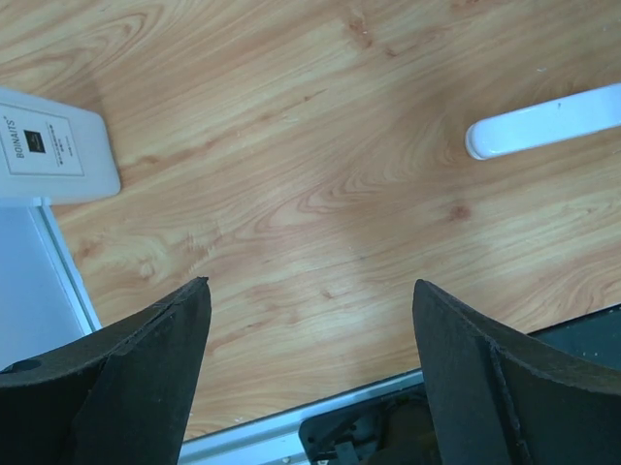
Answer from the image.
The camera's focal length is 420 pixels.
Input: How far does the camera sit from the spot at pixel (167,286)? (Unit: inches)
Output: It's roughly 15.3 in from the lens.
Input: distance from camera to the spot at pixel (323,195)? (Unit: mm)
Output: Estimated at 359 mm.
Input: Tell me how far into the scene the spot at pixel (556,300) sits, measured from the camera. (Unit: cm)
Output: It's roughly 34.1 cm from the lens.
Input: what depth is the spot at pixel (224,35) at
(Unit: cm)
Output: About 35.6 cm from the camera.
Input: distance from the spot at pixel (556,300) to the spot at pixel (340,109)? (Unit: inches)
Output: Approximately 9.4 in.
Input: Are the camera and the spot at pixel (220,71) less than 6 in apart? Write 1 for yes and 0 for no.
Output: 0
